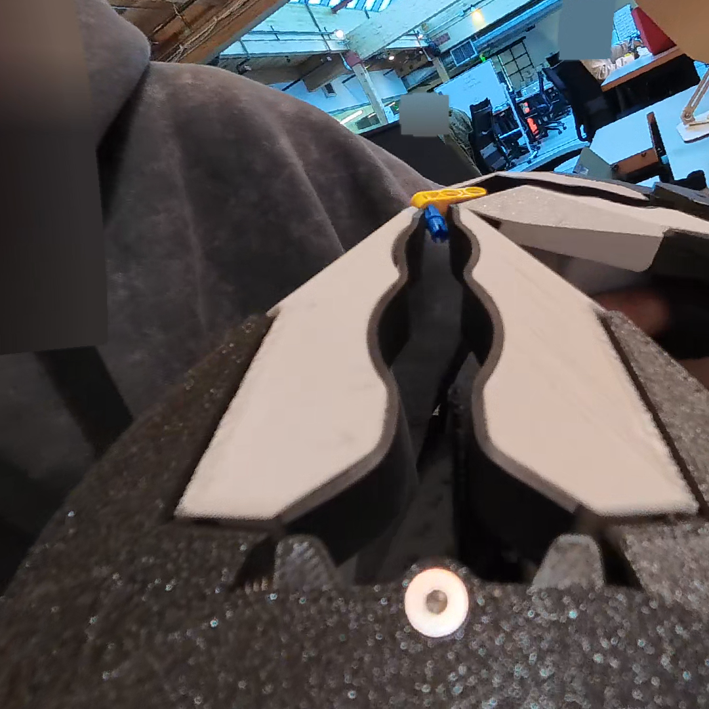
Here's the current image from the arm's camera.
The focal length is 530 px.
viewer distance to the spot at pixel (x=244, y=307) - 31.0 centimeters.
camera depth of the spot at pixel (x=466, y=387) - 39.3 centimeters.
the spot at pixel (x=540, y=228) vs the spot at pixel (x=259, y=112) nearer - The spot at pixel (x=540, y=228).
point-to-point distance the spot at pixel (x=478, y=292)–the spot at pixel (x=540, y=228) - 6.1 centimeters.
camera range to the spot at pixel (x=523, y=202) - 14.7 centimeters.
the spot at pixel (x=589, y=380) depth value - 7.8 centimeters.
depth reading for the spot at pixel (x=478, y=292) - 9.8 centimeters.
